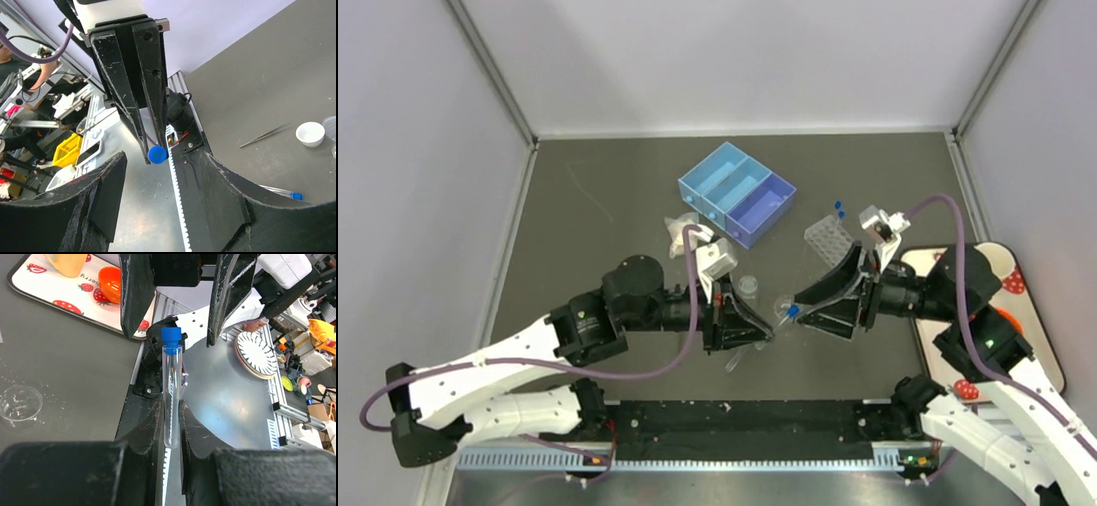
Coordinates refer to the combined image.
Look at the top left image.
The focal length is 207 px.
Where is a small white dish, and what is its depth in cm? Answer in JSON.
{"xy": [309, 133], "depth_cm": 39.6}
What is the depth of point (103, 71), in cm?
18.3
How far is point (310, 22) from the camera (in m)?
0.584
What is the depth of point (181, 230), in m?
0.470
